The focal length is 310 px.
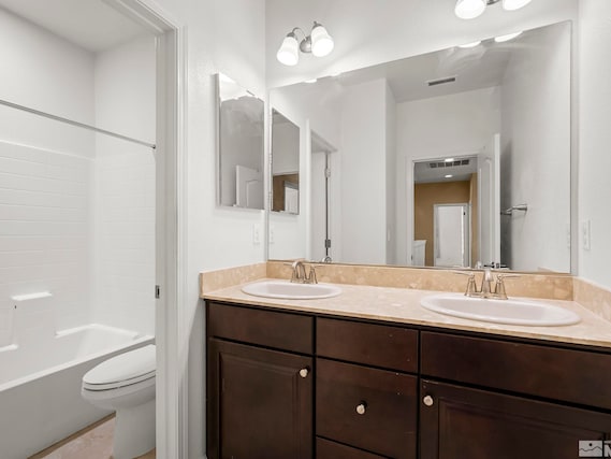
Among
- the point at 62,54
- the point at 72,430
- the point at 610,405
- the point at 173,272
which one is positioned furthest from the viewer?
the point at 62,54

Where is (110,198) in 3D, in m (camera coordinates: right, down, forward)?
(-1.62, -0.26, 2.51)

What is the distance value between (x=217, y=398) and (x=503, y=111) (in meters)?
1.92

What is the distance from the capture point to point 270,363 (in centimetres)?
130

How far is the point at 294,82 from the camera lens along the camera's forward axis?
1909mm

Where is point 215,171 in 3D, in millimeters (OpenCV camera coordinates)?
(-465, -298, 1567)

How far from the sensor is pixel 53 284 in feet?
7.64

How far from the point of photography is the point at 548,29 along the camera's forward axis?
1.35 meters

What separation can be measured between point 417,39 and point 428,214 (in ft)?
2.97

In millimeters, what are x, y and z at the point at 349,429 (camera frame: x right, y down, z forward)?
(165, 753, 1157)

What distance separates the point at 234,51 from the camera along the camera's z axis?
169 centimetres

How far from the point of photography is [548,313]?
117 centimetres

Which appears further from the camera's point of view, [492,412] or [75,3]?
[75,3]

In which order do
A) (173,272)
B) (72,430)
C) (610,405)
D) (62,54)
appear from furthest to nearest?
(62,54) → (72,430) → (173,272) → (610,405)

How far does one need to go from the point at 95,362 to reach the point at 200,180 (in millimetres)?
1438

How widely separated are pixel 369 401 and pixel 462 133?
4.30 ft

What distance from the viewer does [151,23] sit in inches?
50.0

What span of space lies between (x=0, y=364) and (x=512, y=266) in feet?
10.4

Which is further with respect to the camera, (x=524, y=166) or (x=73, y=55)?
(x=73, y=55)

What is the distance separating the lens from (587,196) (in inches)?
47.5

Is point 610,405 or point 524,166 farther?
point 524,166

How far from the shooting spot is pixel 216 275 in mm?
1533

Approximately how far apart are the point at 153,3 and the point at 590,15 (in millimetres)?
1707
